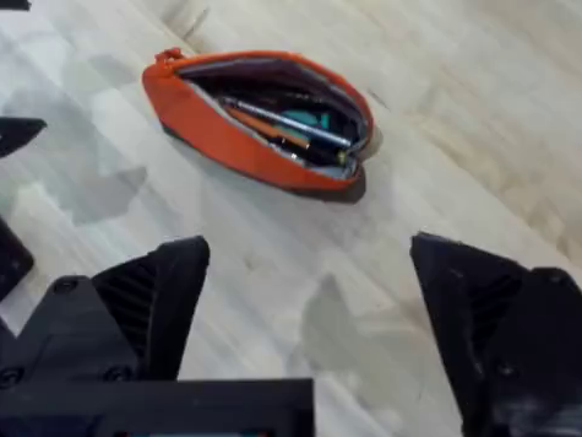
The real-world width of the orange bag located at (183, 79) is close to 11.3 cm.
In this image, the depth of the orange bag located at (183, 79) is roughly 39.3 cm.
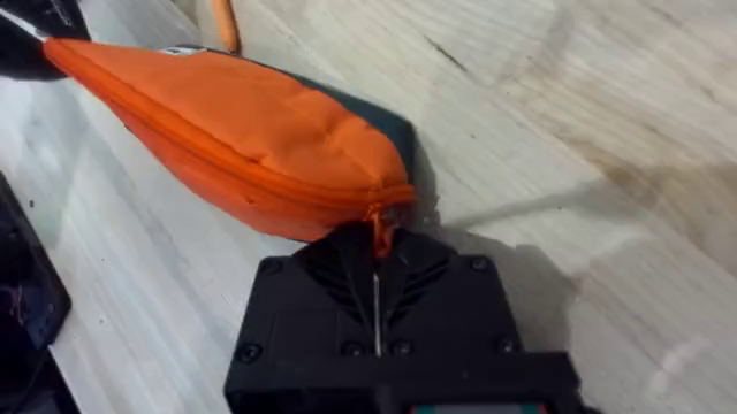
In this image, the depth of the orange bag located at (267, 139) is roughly 19.1 cm.
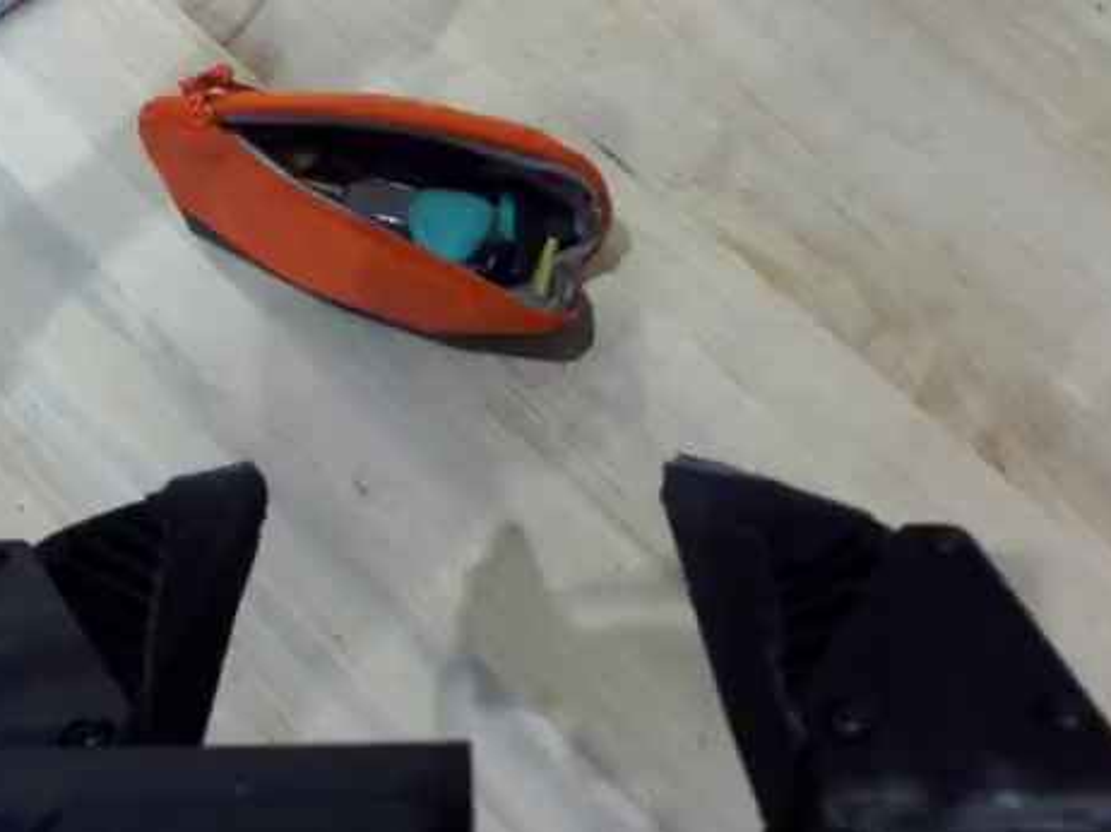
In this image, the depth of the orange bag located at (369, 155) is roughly 43.3 cm.
